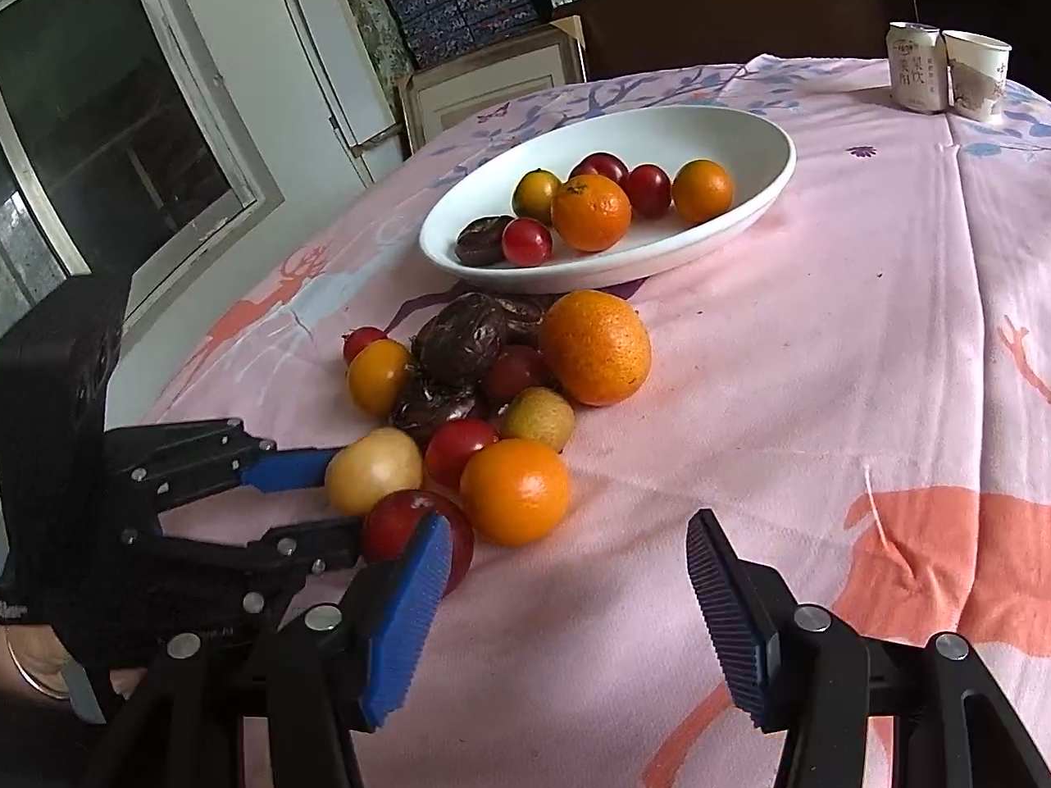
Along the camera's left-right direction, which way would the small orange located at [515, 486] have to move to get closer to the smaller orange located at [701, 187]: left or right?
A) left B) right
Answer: B
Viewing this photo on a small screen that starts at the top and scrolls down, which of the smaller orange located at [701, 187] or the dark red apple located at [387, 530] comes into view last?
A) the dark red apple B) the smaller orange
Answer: A
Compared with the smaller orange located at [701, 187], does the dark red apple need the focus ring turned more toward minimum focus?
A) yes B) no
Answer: A
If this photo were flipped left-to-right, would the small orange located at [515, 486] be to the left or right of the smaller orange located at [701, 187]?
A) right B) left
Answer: A
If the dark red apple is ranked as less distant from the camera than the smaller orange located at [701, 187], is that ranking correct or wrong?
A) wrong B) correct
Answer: B
